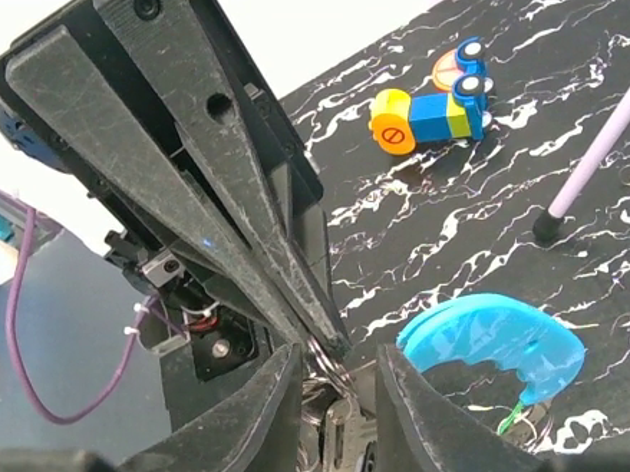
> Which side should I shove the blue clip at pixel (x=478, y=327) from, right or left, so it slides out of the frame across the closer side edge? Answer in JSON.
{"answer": "left"}
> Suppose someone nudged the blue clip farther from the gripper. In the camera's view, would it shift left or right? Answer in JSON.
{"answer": "right"}
